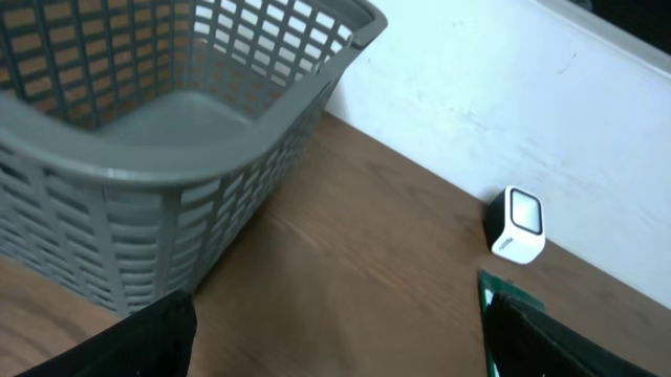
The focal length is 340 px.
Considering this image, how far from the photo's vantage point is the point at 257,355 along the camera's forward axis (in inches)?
14.28

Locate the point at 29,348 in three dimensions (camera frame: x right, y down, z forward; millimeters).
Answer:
(-272, 140, 298)

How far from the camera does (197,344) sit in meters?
0.348

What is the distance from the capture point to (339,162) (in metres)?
0.648

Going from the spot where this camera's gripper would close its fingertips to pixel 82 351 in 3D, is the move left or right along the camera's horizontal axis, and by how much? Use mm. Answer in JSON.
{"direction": "left", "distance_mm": 46}

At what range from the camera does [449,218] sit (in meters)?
0.658

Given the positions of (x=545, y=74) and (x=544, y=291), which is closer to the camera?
(x=545, y=74)

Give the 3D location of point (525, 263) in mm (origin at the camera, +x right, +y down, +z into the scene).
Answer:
(359, 142, 648)

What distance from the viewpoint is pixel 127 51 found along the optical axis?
1.441 ft

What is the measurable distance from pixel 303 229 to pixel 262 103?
0.727ft

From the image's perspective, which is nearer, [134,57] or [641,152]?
[134,57]

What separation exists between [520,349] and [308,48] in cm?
47.7

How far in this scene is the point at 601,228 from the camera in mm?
693

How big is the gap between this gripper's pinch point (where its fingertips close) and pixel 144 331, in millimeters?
47

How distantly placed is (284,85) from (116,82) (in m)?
0.226

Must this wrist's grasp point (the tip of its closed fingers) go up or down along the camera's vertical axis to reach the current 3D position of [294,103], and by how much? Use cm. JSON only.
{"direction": "up", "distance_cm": 9.1}

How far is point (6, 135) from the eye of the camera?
0.133m

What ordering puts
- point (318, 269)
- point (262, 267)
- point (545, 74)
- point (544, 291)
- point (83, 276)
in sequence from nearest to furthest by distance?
point (83, 276), point (262, 267), point (318, 269), point (545, 74), point (544, 291)

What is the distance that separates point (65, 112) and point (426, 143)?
60.5 cm

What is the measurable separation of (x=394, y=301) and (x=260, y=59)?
40.9 centimetres

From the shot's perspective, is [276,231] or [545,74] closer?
[276,231]

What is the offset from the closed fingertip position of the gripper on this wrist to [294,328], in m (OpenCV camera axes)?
(-0.051, 0.129, 0.302)

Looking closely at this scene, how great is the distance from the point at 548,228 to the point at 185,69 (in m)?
0.782

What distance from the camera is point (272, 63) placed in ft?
1.684

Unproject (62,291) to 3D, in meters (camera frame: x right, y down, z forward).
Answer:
(-0.274, 0.102, 0.335)

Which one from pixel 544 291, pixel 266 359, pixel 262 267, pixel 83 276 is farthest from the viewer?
pixel 544 291

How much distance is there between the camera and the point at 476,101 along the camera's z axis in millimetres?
639
